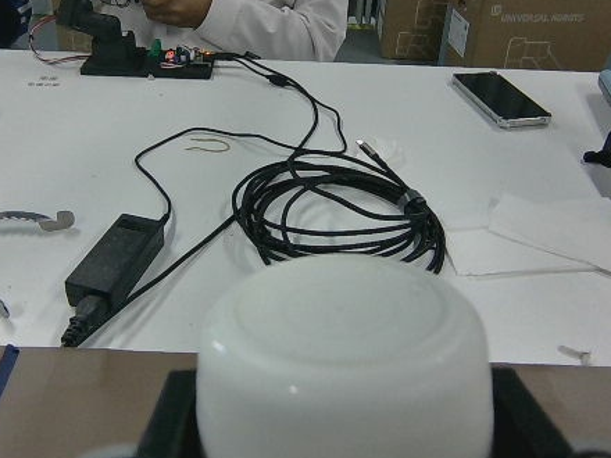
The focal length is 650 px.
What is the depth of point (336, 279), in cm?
13.6
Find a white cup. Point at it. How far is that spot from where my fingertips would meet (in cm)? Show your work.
Where the fingertips would meet: pixel (339, 400), depth: about 16.0 cm
White cup: pixel (346, 386), depth: about 10.4 cm
Ahead = object depth - fingertip depth = 10.4 - 16.0 = -5.6 cm
Right of the fingertips: about -0.3 cm
Down from the fingertips: about -2.2 cm
Straight-line distance = sqrt(ahead^2 + right^2 + down^2) = sqrt((-5.6)^2 + (-0.3)^2 + (-2.2)^2) = 6.0 cm
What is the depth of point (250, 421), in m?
0.110
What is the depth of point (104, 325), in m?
0.549
